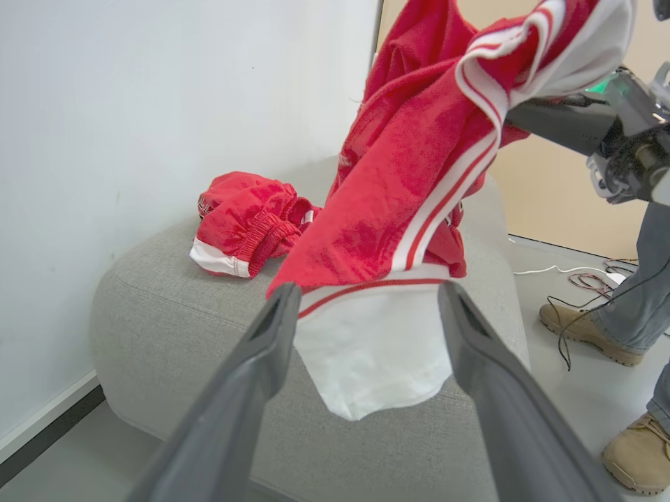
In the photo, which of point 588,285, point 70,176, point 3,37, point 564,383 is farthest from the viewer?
point 588,285

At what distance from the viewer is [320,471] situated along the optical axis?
377 mm

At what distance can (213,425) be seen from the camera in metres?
0.06

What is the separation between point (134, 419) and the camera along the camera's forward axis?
479mm

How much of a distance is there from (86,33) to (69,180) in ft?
0.64

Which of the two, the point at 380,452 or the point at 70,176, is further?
the point at 70,176

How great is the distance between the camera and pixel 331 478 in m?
0.38

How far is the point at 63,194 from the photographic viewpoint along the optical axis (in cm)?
49.1

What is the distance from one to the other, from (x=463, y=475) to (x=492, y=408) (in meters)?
0.34

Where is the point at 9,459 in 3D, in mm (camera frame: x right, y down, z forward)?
(-474, 303, 485)

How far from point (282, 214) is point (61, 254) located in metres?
0.34

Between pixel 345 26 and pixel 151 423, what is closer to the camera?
pixel 151 423

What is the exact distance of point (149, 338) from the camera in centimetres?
40.2

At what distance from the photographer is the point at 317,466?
14.72 inches

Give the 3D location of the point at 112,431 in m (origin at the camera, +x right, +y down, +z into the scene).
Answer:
(-0.381, 0.309, 0.582)

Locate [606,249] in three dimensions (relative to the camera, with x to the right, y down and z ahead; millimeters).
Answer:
(1247, -11, 1461)

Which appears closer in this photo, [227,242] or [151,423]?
[227,242]

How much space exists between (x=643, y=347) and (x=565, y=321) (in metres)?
0.18

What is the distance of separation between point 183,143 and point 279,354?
688 mm

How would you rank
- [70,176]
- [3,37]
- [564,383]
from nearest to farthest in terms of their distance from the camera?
[3,37]
[70,176]
[564,383]

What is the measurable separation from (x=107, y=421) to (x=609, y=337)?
1.14 meters

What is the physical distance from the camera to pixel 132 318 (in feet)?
1.35

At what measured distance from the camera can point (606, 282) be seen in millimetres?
1249
